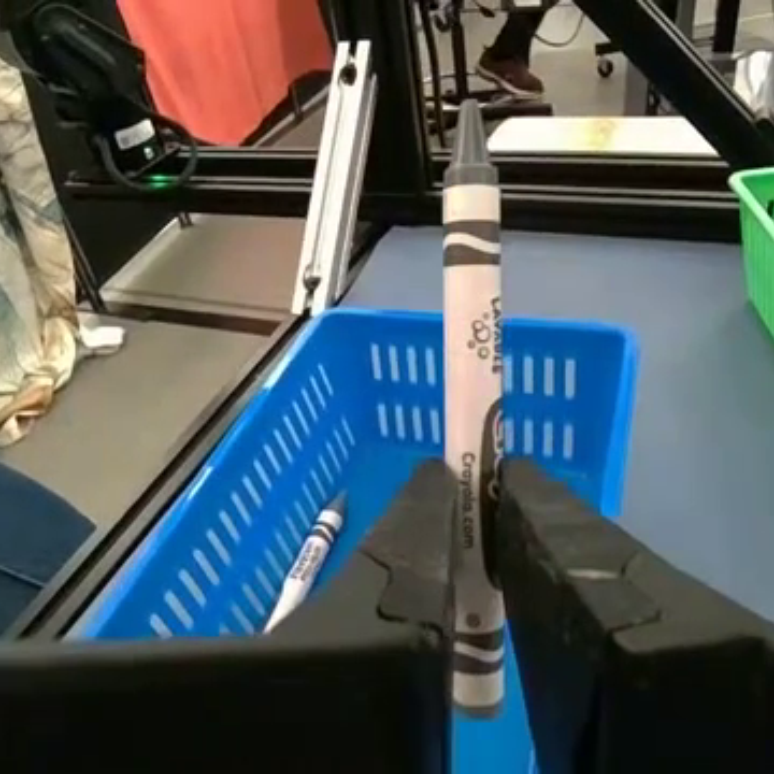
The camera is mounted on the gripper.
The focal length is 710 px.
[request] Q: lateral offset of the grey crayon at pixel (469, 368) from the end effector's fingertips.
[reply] Left 0.2cm
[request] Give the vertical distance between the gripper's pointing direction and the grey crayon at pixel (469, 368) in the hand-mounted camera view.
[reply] Up 2.2cm
